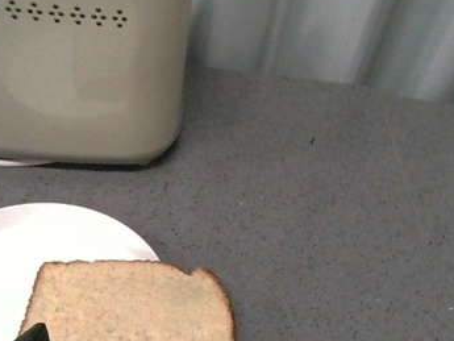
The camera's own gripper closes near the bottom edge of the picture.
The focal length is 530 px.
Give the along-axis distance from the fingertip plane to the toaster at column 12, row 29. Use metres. 0.284 m
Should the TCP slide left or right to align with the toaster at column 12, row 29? left
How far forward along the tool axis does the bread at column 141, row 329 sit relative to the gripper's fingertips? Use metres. 0.174 m
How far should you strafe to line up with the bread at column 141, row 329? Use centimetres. left: 5.4 cm
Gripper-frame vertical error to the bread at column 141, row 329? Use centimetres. down: 15.4 cm
